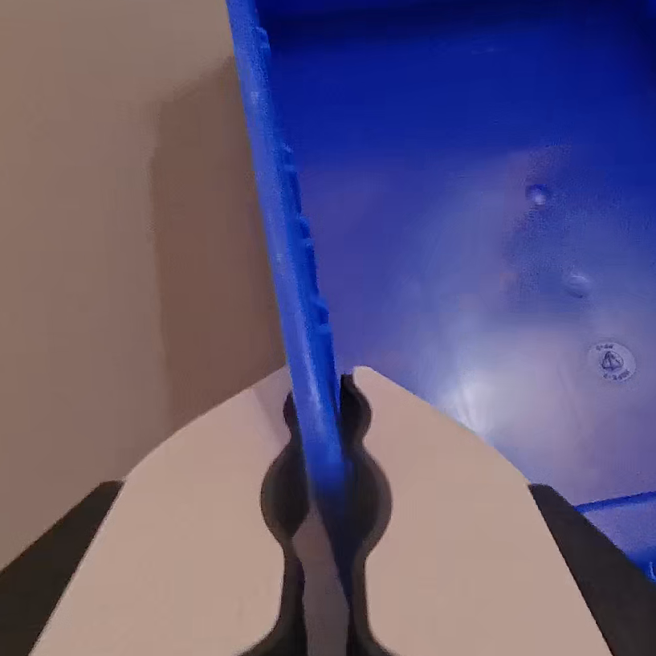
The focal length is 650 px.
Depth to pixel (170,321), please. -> It's roughly 241 mm from the lens.
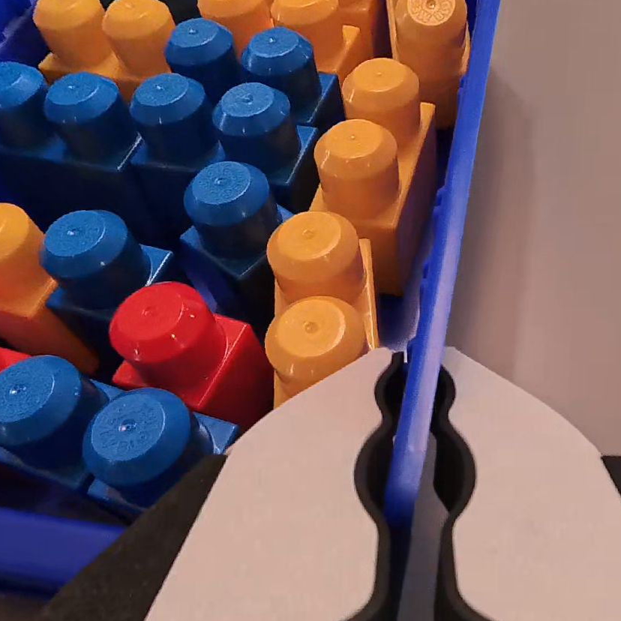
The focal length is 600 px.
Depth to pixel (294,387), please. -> It's roughly 159 mm from the lens.
